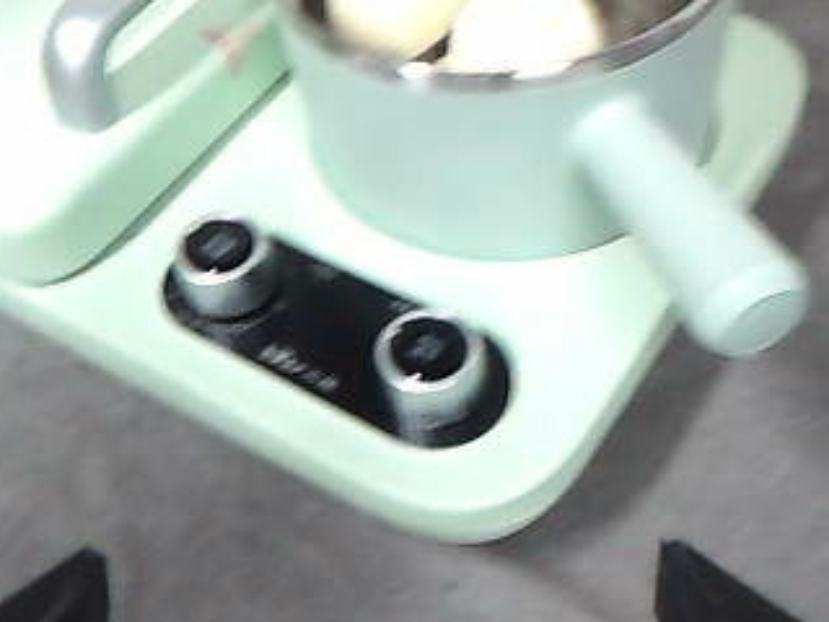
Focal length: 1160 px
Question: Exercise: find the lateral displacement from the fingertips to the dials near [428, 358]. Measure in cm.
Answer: 1.6 to the right

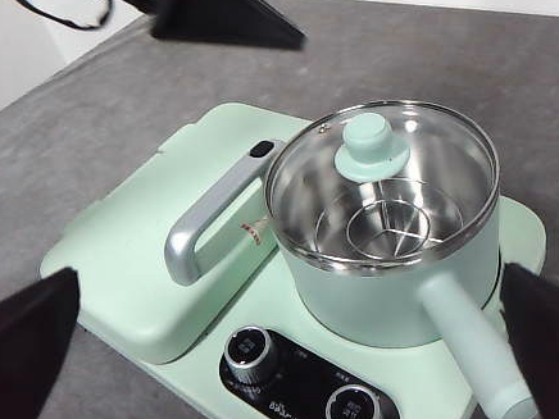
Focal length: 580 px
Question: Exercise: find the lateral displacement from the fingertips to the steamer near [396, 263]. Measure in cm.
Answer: 6.1 to the right

